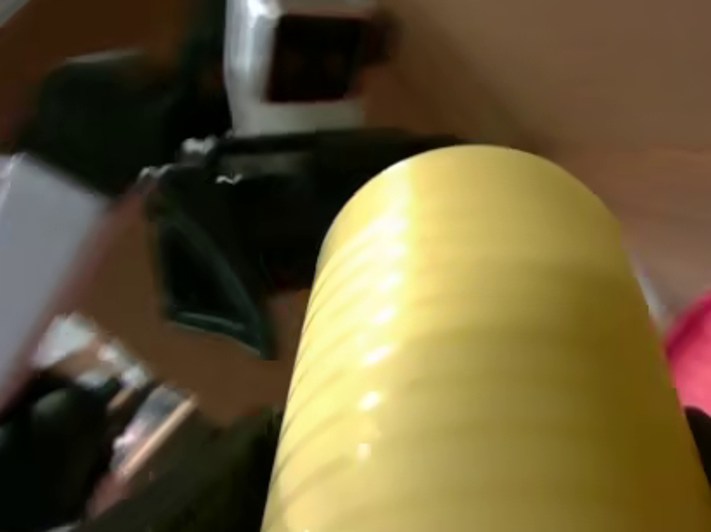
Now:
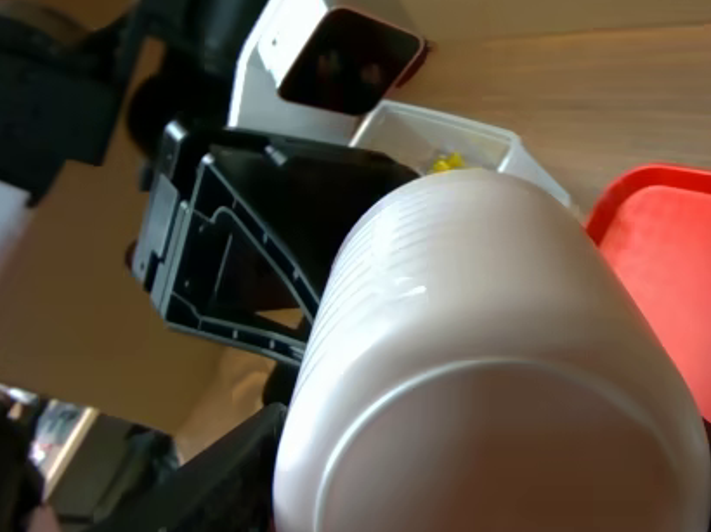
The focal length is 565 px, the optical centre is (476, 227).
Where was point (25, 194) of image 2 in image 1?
moved
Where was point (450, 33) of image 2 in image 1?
[578, 133]
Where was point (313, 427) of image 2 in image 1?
moved
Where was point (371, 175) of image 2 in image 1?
moved
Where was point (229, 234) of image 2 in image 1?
moved
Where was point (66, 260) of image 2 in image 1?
hidden
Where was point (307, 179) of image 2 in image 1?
moved
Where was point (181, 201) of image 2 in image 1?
moved
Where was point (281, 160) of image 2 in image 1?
moved
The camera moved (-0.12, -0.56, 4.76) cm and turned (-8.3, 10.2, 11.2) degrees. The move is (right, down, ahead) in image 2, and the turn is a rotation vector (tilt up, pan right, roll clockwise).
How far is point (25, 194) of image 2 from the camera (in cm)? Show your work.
Same point in image 1: it moved, so can't triangulate
Estimated depth ≈ 23.4 cm
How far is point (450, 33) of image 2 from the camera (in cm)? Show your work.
Same point in image 1: (578, 133)
Lens distortion: small
Corrected for the turn = (578, 133) rotated by (8.3, -10.2, -11.2) degrees = (450, 40)
Shift in y = 40 - 33 = 7 px, too small to triangulate
Estimated depth ≈ 83.6 cm
